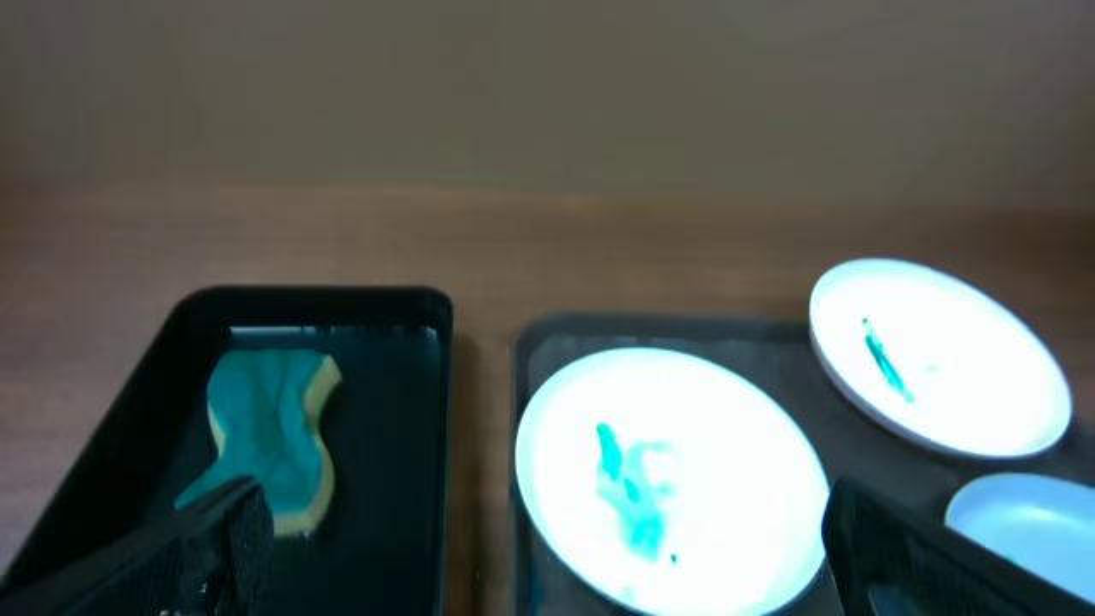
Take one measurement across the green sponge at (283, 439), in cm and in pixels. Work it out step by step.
True size ≈ 7.2 cm
Endpoints: (208, 419), (327, 452)
Size in pixels = √((327 - 208)² + (452 - 419)²) = 123 px
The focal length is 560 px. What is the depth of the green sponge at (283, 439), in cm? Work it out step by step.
Depth = focal length × true size / size in pixels = 560 × 7.2 / 123 = 32.8 cm
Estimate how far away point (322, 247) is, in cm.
49.7
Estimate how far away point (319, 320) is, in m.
0.405
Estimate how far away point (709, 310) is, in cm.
47.7
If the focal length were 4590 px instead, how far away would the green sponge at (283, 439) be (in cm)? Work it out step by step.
Depth = focal length × true size / size in pixels = 4590 × 7.2 / 123 = 268.7 cm
